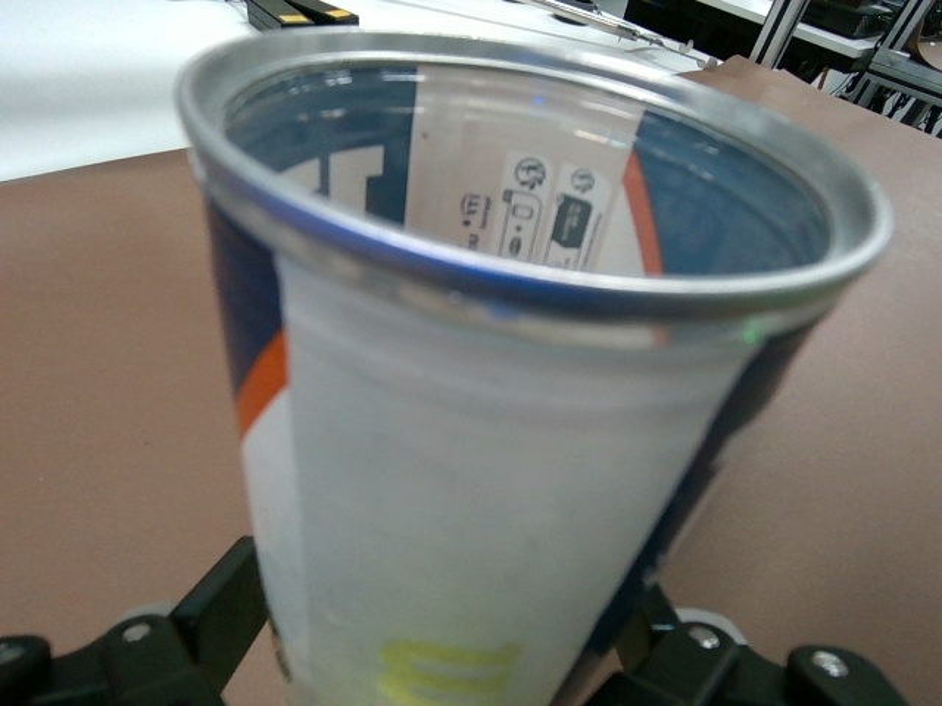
The distance separating the can seen at [521, 272] from the fingertips is 126mm.
